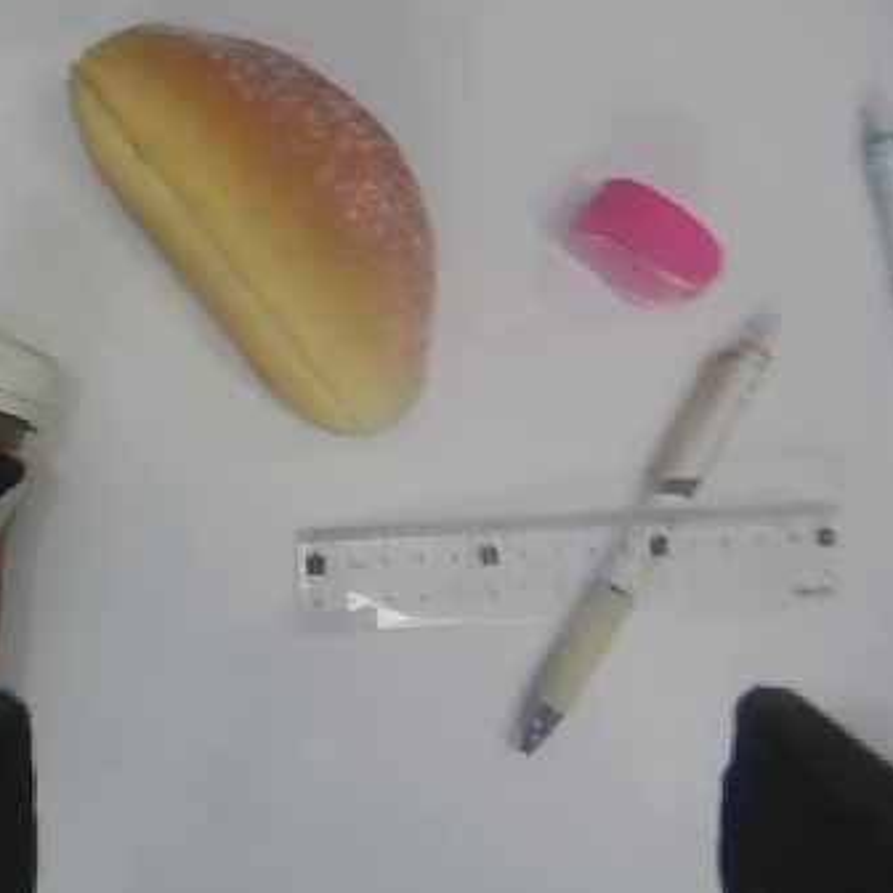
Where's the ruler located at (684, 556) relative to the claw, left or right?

right

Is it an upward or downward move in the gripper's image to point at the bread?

up

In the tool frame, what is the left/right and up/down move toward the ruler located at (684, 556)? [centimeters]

9.3 cm right, 9.9 cm down

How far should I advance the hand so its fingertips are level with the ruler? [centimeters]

24.9 cm

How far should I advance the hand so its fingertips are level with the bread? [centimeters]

20.2 cm

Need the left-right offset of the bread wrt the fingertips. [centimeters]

2.6 cm left

